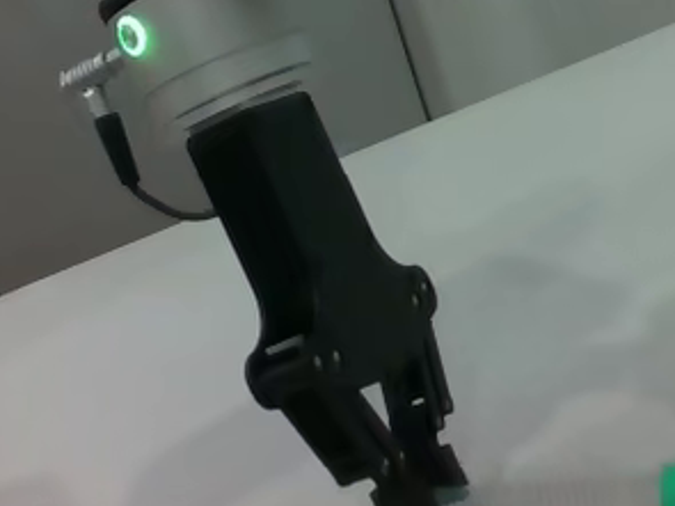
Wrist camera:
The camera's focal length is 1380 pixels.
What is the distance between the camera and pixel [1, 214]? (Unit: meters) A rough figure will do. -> I'd say 2.51 meters.
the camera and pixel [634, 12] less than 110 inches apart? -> Yes
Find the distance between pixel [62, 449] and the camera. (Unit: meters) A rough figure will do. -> The camera is 0.62 meters from pixel [62, 449].
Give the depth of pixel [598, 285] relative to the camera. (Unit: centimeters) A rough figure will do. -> About 61 centimeters.
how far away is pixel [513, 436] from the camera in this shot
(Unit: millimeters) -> Its depth is about 525 millimeters.
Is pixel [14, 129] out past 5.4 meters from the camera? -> No
